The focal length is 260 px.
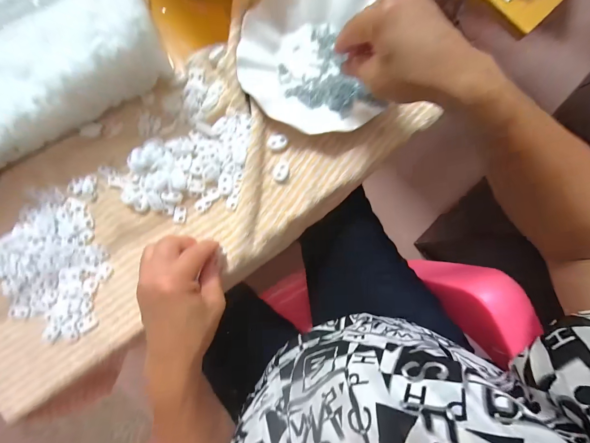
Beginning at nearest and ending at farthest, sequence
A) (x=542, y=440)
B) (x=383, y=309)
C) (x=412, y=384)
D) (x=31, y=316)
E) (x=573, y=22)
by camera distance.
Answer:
(x=542, y=440), (x=412, y=384), (x=31, y=316), (x=383, y=309), (x=573, y=22)

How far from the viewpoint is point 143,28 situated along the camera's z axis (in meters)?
0.227

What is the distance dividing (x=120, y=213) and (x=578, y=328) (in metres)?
0.402

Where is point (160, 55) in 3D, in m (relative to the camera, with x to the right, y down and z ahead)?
(-0.136, -0.168, 0.264)

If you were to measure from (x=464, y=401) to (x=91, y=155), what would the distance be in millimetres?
396

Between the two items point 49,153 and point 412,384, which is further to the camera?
point 49,153

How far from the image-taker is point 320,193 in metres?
0.301

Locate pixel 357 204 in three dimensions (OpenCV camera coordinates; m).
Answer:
(0.105, -0.029, 0.440)

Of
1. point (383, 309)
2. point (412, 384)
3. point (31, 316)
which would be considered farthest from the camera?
point (383, 309)

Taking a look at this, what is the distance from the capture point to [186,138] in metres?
0.294

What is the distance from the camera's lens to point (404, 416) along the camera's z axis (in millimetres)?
160

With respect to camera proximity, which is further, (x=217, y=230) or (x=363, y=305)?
(x=363, y=305)

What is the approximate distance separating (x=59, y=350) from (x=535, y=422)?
15.53 inches

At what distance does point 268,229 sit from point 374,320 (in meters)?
0.158

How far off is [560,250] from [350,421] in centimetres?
23.3

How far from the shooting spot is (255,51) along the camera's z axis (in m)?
0.304

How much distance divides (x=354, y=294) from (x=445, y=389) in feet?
0.879

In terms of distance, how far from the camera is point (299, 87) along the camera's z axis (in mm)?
309

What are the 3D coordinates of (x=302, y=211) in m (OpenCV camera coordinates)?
(0.009, -0.011, 0.300)

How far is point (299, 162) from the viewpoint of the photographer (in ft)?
0.990

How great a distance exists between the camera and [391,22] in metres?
0.191

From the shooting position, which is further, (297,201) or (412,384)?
(297,201)

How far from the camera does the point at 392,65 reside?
0.652ft
